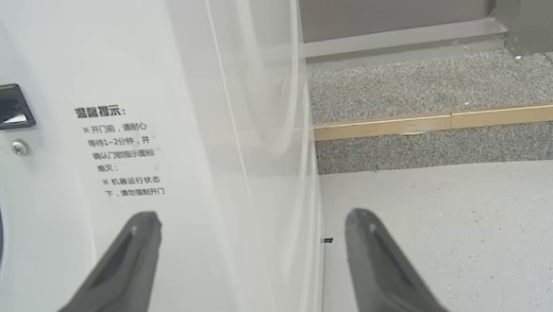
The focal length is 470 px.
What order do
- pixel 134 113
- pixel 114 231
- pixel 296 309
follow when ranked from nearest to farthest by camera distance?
1. pixel 134 113
2. pixel 114 231
3. pixel 296 309

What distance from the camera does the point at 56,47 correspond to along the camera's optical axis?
0.182 metres

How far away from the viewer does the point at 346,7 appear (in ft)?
3.618

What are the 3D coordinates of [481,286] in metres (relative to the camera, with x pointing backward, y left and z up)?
(-0.682, -0.295, -0.187)

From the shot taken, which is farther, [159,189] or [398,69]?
[398,69]

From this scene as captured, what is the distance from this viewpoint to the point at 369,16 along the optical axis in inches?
43.80

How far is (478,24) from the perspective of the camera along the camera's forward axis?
1098mm

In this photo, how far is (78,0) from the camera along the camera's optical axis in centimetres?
17.1

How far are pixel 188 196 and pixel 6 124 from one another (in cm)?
10.0

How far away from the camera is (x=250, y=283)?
265mm

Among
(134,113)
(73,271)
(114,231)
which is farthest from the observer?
(73,271)

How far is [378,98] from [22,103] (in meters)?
0.833

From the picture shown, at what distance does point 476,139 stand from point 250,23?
2.374 feet

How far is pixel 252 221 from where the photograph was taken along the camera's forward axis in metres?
0.278

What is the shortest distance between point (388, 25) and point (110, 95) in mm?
1028

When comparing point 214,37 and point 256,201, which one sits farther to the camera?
point 256,201

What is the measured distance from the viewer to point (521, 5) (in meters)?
0.987

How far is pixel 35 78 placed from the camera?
190 millimetres

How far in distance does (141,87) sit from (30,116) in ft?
0.240

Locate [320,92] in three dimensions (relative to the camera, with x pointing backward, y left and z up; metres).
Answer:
(-1.043, -0.097, 0.141)

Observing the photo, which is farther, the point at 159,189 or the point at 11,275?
the point at 11,275

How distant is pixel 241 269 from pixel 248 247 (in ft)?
0.066

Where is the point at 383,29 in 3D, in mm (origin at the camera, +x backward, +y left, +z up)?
(-1129, -256, 302)
